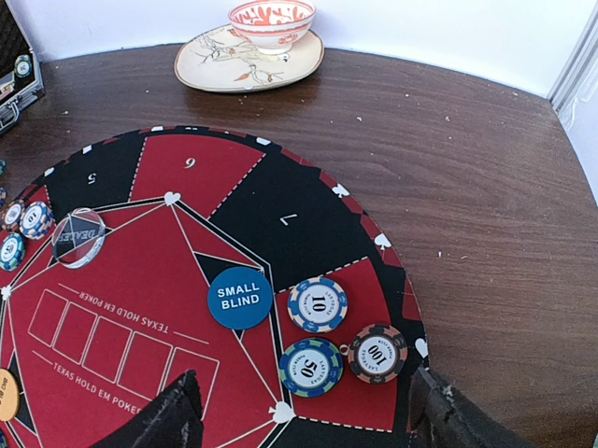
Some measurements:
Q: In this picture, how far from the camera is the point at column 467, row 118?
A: Approx. 34.8 cm.
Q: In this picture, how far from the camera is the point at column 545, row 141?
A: Approx. 33.8 cm.
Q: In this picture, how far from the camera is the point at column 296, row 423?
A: Approx. 18.2 cm.
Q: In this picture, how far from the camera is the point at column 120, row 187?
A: Approx. 28.0 cm.
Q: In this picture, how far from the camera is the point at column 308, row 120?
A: Approx. 33.2 cm.
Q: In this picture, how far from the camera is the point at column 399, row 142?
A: Approx. 31.8 cm.
